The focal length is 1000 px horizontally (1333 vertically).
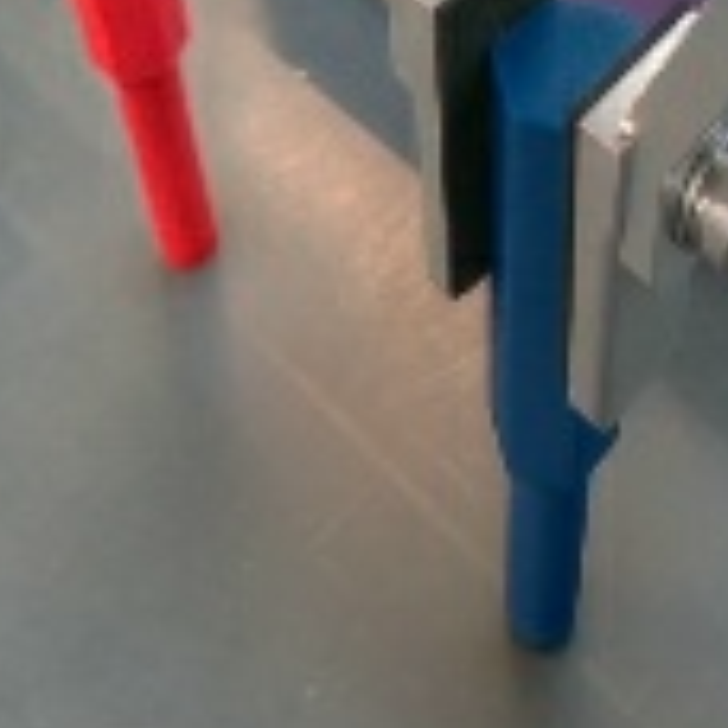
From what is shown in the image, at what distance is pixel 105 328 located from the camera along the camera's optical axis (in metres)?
0.259

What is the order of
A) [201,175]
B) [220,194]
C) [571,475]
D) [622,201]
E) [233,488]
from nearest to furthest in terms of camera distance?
1. [622,201]
2. [571,475]
3. [233,488]
4. [201,175]
5. [220,194]

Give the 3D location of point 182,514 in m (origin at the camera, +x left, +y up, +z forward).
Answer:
(0.040, -0.025, 0.227)

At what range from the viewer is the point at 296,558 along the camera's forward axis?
21.7cm

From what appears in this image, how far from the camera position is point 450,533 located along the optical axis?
21.6cm

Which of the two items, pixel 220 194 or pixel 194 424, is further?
pixel 220 194

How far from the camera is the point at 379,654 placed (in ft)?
0.666

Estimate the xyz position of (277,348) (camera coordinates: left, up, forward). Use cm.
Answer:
(2.0, 0.2, 24.9)

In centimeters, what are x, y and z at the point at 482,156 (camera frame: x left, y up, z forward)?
(-1.8, 2.3, 15.0)

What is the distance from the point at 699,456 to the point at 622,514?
0.072 ft

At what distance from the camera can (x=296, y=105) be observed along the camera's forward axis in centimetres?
29.7

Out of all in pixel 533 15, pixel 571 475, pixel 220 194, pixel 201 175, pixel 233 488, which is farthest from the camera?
pixel 220 194

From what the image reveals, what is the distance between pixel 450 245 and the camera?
155 mm

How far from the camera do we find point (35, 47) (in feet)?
1.059

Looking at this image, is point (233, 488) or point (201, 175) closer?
point (233, 488)

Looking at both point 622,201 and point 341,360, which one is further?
point 341,360

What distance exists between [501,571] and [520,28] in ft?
0.313

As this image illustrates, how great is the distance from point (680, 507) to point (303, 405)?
89 mm

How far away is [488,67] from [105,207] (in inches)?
6.40

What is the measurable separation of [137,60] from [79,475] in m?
0.070

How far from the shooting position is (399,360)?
0.243 m

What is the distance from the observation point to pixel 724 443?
8.64 inches

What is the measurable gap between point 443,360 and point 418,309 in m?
0.014
